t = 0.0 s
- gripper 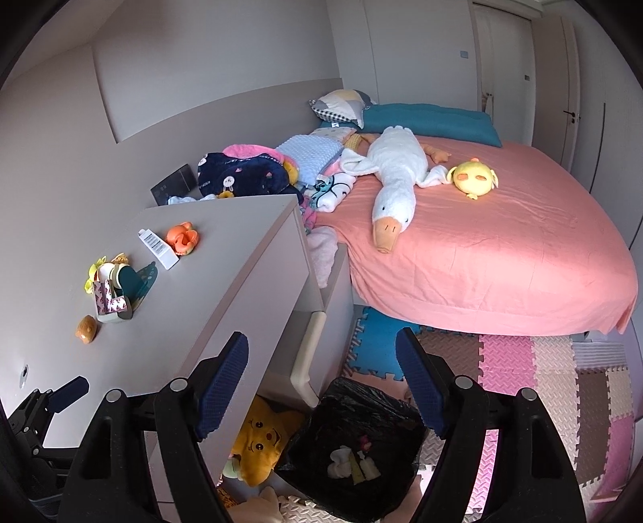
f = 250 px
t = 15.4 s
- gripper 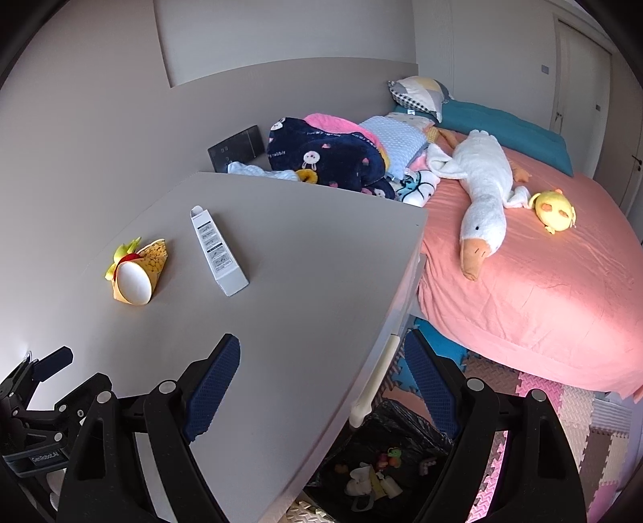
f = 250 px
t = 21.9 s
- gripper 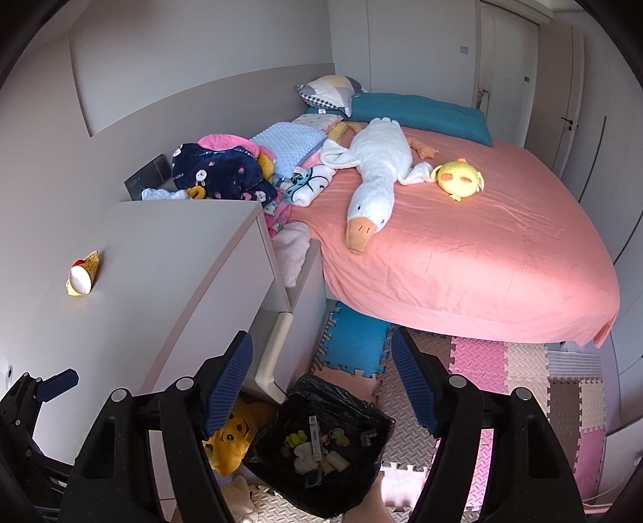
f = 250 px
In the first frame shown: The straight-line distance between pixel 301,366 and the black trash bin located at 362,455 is 17.4 inches.
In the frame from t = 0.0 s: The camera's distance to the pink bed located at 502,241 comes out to 25.5 inches.
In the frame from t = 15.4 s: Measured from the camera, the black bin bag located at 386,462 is 23.7 inches away.
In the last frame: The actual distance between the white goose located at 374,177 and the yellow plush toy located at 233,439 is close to 39.9 inches.
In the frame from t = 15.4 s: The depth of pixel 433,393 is 3.1 inches.
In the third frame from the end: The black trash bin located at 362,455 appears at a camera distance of 25.0 inches.
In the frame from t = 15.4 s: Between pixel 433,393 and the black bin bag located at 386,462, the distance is 31.1 inches.
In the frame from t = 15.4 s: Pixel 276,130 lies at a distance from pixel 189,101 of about 9.4 inches.
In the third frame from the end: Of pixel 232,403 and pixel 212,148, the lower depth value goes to pixel 232,403.
